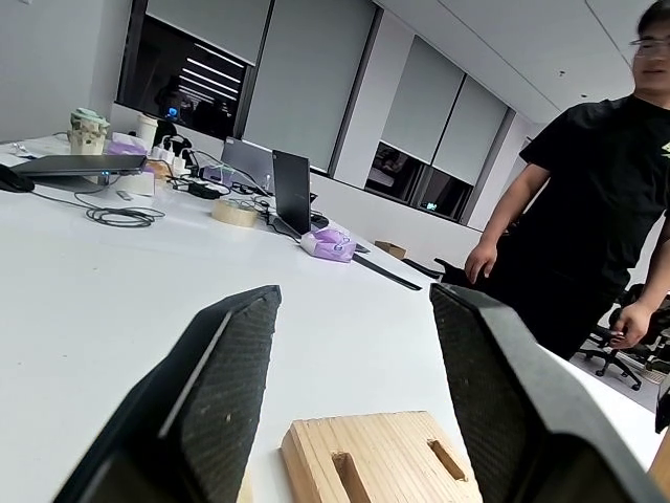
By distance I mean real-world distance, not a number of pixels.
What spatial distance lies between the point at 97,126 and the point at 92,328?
884 millimetres

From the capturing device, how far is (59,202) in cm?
56.2

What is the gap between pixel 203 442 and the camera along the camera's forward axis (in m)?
0.057

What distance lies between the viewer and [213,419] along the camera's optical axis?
0.060m

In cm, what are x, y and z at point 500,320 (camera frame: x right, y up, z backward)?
(3.3, -1.0, -6.9)

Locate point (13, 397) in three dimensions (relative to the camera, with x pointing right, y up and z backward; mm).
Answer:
(-210, -79, -197)

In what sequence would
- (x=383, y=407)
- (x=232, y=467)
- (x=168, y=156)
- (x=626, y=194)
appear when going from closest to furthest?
(x=232, y=467), (x=383, y=407), (x=626, y=194), (x=168, y=156)

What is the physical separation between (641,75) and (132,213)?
4.473ft

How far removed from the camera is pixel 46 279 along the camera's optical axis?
33.0 centimetres

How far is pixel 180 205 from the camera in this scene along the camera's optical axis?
33.85 inches

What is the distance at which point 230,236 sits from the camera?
72.9 cm

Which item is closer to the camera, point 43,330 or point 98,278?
point 43,330

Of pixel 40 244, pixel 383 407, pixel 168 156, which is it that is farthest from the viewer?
pixel 168 156

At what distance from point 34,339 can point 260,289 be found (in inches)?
10.81

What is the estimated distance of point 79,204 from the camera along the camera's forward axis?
58.9 centimetres

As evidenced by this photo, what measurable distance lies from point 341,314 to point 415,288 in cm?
37.6

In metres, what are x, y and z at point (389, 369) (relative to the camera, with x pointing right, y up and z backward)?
(0.054, -0.119, -0.389)

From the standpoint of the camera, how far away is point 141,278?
1.318 ft

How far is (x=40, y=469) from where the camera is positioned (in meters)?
0.164

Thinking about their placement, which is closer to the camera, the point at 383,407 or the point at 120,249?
the point at 383,407

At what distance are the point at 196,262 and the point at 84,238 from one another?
0.488ft

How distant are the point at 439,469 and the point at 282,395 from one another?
13.8cm

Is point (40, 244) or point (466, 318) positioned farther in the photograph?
point (40, 244)
